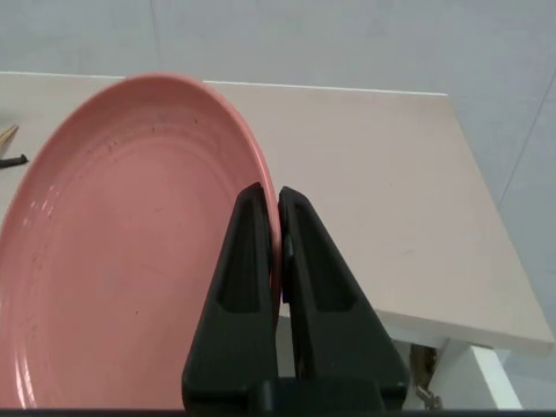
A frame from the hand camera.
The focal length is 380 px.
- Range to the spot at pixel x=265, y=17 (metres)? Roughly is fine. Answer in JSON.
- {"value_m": 0.72}
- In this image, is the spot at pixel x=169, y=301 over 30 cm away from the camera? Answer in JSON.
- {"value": false}
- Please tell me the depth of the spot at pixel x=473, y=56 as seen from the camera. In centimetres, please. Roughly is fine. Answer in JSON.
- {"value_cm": 70}
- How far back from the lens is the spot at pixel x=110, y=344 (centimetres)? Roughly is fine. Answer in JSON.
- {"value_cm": 16}
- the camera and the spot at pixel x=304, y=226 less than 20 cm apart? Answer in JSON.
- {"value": true}
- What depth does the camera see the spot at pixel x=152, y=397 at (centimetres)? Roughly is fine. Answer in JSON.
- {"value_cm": 14}
